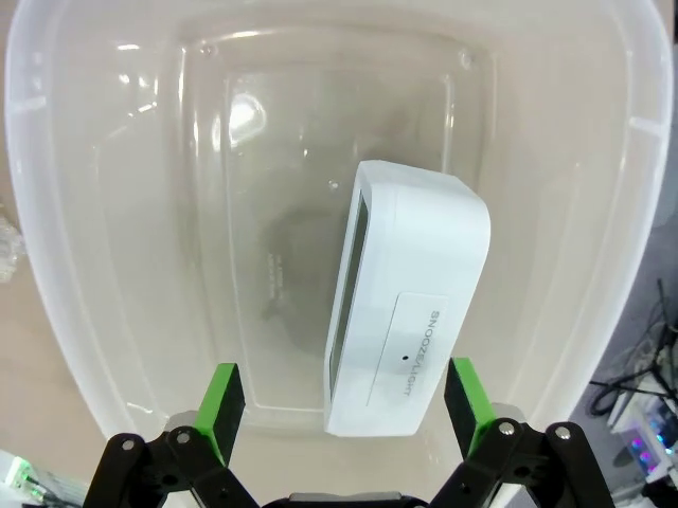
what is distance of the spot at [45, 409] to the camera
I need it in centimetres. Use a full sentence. Along the camera's viewing axis, the spot at [45, 409] is 29.9 centimetres out.
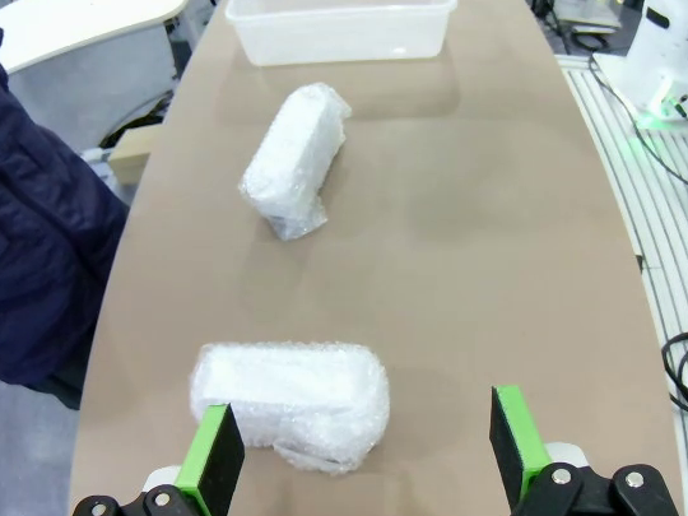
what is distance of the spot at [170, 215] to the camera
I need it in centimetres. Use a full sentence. Along the camera's viewing axis, the spot at [170, 215] is 53.1 centimetres out.
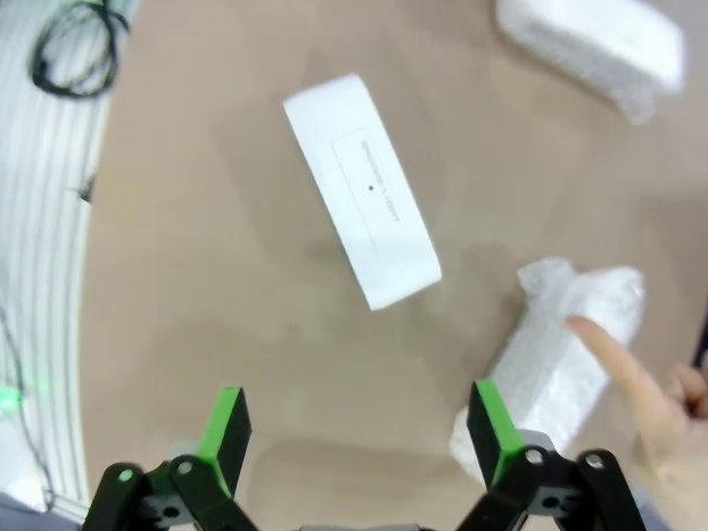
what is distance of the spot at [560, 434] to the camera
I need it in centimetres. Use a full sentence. Along the camera's viewing axis, the spot at [560, 434] is 24.4 centimetres out.
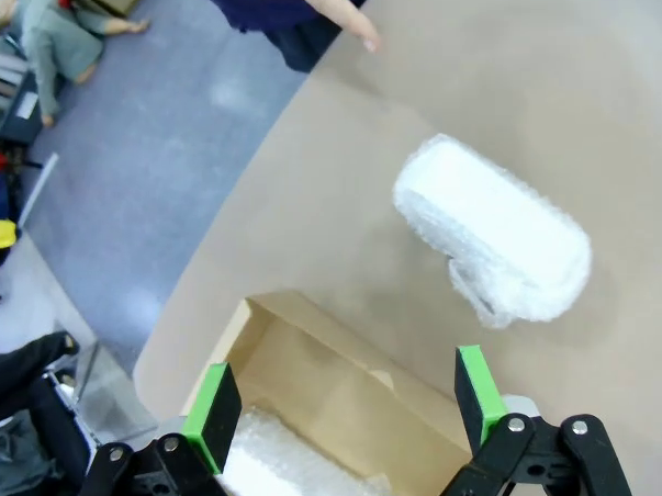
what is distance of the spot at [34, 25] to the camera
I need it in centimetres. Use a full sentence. Along the camera's viewing axis, the spot at [34, 25] is 132.6 centimetres out.
